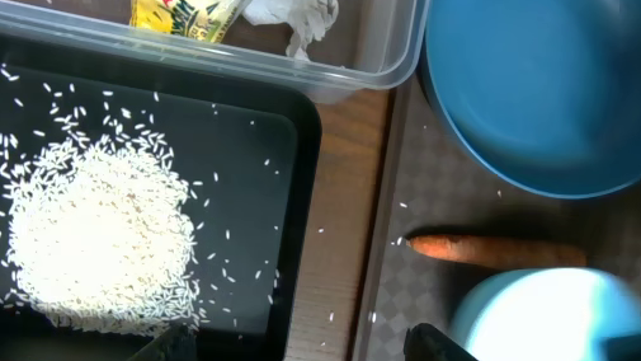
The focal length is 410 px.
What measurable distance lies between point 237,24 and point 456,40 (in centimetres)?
15.8

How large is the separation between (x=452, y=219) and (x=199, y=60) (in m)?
0.210

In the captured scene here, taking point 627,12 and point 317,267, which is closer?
point 317,267

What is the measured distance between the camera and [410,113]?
30.7 cm

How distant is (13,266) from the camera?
25.7cm

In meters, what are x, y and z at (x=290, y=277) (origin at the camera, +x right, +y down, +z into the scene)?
(-0.021, 0.067, 0.282)

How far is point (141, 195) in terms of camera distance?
27.1 cm

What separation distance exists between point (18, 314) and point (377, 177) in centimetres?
26.3

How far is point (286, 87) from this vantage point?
254mm

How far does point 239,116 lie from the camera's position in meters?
0.286

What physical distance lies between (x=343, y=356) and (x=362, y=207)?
11.0 centimetres

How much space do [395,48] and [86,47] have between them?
169 mm

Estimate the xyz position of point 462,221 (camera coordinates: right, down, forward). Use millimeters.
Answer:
(106, 31, 313)

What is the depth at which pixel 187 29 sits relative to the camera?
243 mm

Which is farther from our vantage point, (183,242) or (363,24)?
(363,24)

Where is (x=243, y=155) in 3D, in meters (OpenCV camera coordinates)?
(-0.054, -0.017, 0.285)

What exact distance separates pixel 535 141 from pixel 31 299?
0.376m

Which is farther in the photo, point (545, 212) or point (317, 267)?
point (545, 212)

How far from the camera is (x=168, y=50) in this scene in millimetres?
194

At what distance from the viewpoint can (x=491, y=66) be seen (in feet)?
1.042

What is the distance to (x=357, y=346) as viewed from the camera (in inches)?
11.38
